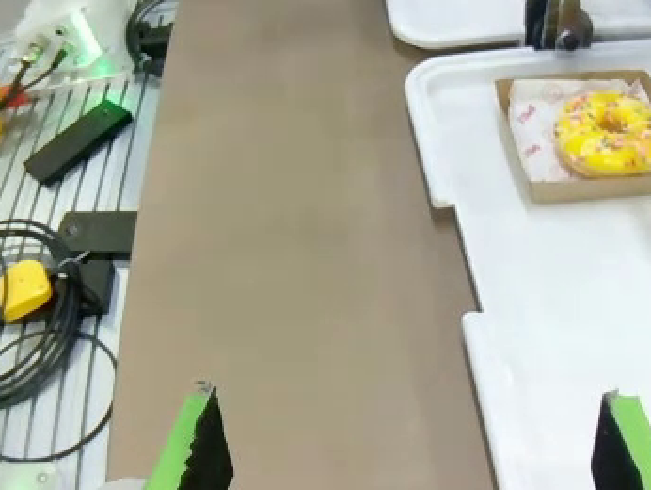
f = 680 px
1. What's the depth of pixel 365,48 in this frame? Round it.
Roughly 67 centimetres
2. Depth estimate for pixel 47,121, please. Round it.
Roughly 91 centimetres
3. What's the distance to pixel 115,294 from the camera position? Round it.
Roughly 69 centimetres
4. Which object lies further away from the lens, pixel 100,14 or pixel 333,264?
Pixel 100,14
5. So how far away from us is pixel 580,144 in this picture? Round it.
Roughly 50 centimetres
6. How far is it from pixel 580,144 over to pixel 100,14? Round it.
Roughly 73 centimetres
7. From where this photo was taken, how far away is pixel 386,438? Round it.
Roughly 41 centimetres
